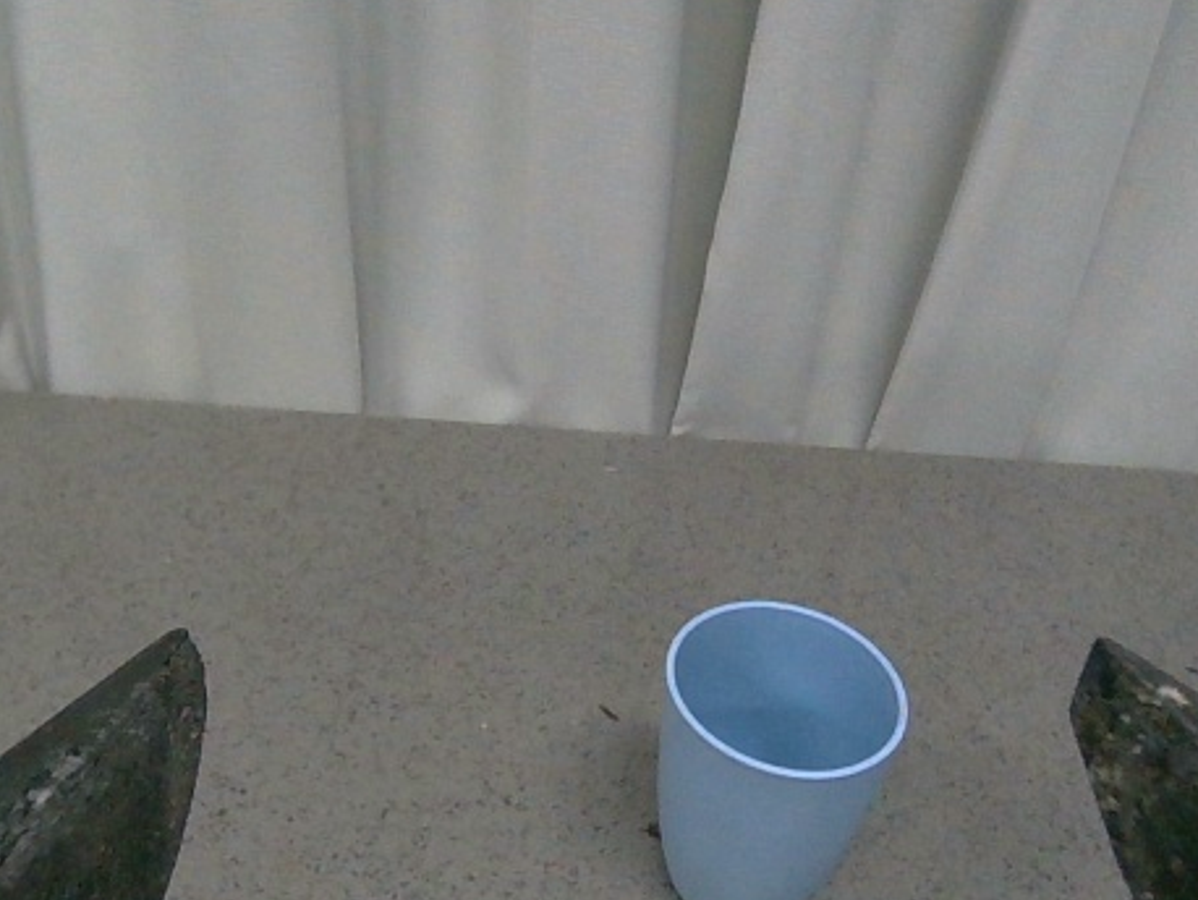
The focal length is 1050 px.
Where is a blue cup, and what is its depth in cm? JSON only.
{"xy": [783, 699], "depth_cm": 39.5}
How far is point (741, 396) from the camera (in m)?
0.648
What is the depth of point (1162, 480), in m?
0.660
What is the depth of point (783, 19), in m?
0.515
